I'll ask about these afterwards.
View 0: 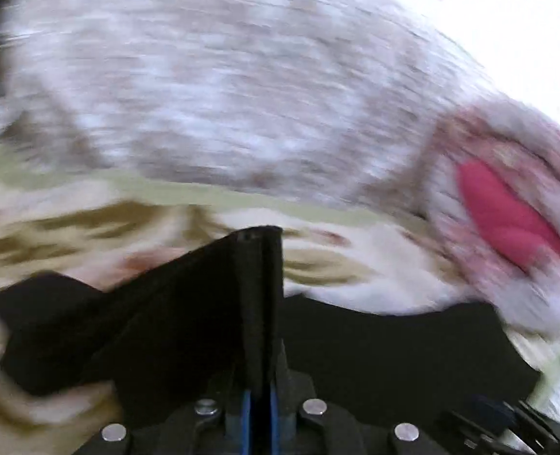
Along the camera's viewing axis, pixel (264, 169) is five hundred one millimetres out.
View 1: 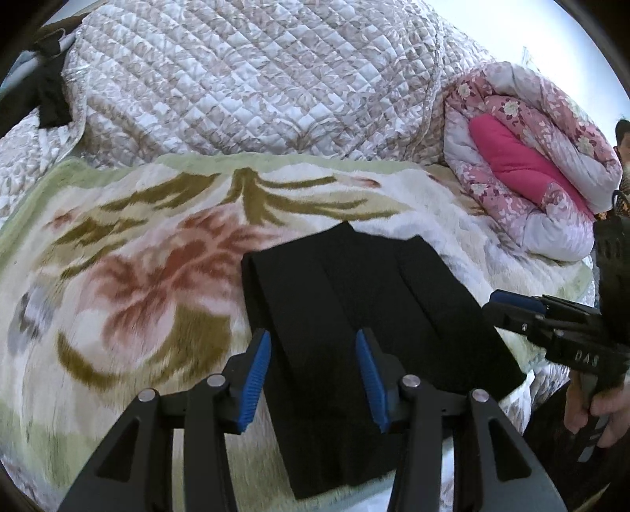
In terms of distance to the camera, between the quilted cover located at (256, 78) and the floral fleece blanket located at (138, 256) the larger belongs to the quilted cover.
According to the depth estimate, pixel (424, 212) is three hundred forty-five millimetres from the camera.
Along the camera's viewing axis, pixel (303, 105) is three hundred eighty-three millimetres out.
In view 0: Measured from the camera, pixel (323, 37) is four hundred thirty-nine millimetres away.
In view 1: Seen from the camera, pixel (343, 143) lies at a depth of four hundred fifty-eight millimetres.
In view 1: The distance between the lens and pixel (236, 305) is one hundred eighty-four millimetres.
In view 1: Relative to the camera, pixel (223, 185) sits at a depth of three hundred eleven millimetres.
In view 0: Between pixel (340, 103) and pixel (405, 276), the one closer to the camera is pixel (405, 276).
